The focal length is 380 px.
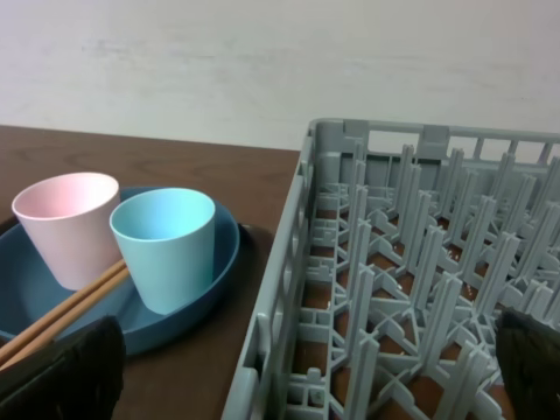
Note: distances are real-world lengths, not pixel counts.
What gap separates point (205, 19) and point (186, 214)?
0.356 m

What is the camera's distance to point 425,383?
25.9cm

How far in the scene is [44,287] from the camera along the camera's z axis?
33.5cm

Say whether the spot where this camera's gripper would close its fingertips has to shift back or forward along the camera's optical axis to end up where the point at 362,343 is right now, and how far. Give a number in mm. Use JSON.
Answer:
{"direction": "forward", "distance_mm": 96}

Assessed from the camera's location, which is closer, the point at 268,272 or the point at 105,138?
the point at 268,272

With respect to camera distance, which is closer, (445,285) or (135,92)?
(445,285)

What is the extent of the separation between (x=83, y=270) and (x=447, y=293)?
0.917ft

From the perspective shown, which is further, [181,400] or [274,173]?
[274,173]

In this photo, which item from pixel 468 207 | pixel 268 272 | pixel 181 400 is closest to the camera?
pixel 268 272

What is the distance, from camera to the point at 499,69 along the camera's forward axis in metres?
0.494

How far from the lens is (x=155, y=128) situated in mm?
649

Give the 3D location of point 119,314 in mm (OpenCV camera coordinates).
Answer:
(-130, 85, 316)

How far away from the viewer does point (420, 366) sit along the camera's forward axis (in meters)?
0.258

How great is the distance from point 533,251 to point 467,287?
0.223 feet

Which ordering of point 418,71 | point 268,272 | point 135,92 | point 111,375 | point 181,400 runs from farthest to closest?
point 135,92, point 418,71, point 181,400, point 268,272, point 111,375

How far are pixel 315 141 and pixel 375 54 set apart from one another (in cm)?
19.5

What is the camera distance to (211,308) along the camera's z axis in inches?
12.63

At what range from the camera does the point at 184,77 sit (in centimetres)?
59.3

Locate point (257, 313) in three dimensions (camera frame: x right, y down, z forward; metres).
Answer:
(-0.011, 0.052, 0.192)

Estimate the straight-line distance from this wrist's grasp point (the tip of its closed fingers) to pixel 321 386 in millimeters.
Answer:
174

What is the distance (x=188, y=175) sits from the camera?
54.2 cm

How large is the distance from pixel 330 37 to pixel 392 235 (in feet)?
0.978

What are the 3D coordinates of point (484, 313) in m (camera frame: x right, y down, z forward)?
(0.165, 0.083, 0.295)

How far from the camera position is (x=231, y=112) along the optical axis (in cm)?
60.6

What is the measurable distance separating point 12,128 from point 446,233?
2.413 feet

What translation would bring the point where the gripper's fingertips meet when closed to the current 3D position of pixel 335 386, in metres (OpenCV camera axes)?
(0.032, 0.085, 0.160)

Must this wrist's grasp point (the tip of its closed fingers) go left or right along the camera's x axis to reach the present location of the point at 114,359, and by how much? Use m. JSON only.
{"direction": "left", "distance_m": 0.046}
